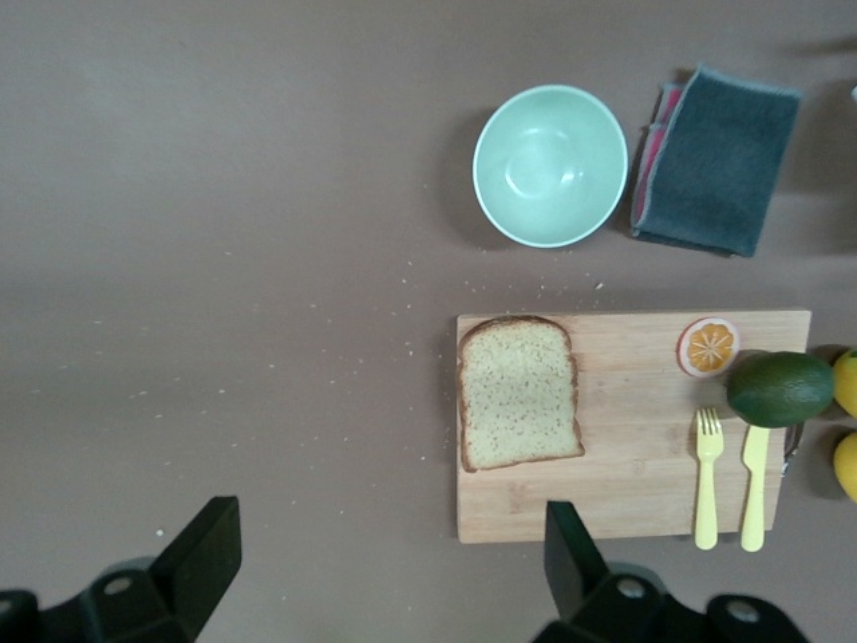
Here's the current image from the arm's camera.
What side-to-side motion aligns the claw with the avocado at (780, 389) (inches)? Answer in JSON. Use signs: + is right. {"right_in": 12.0}
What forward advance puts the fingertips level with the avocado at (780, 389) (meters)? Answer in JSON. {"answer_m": 0.261}
